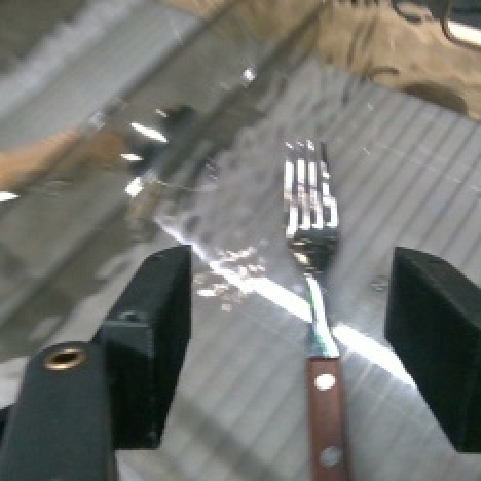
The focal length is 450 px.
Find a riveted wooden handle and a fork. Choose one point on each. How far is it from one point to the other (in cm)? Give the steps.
Riveted wooden handle: at (329, 453), depth ≈ 16.2 cm
Fork: at (309, 200), depth ≈ 22.6 cm
Difference across the image ≈ 9.8 cm
Depth difference = 22.6 − 16.2 = 6.4 cm
Distance = √(difference across the image² + depth difference²) = √(9.8² + 6.4²) = 11.7 cm
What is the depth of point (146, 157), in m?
0.202
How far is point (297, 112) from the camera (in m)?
0.260
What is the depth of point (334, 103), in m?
0.259
